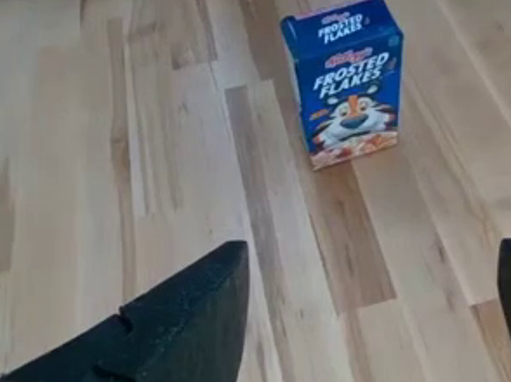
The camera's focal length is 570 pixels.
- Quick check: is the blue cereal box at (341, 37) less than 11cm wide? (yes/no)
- Yes
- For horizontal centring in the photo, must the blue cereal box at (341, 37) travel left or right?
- Left
